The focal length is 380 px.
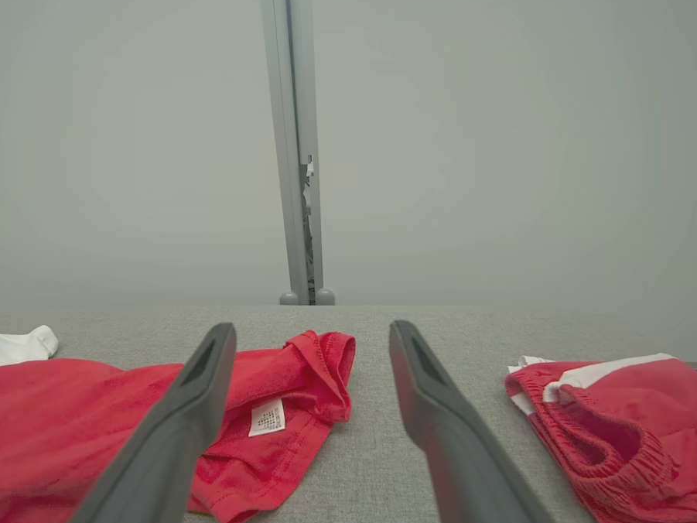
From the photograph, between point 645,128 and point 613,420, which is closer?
point 613,420

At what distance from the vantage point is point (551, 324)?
0.433 metres

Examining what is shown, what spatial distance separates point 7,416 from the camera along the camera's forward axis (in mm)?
224

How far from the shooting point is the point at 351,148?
0.678 m

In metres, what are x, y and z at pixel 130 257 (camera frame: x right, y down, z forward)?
(-0.449, -0.010, 0.741)

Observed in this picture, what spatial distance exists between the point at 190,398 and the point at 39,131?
82.8 cm

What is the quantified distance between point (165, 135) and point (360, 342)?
0.527 m

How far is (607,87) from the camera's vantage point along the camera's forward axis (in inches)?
25.00

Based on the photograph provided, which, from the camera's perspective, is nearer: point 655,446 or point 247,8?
point 655,446

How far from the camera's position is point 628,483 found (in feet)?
0.647

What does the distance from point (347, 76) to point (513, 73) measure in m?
0.252

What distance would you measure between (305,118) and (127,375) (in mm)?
528

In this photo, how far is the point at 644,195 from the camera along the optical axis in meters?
0.693

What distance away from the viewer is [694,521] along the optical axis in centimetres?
19.5

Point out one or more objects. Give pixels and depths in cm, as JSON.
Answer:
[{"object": "garment", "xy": [7, 423], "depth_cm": 22.0}]

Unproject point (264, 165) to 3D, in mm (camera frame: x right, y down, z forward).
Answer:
(-150, -169, 679)

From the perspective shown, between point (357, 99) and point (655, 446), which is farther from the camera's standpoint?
point (357, 99)

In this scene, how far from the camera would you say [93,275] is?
756mm
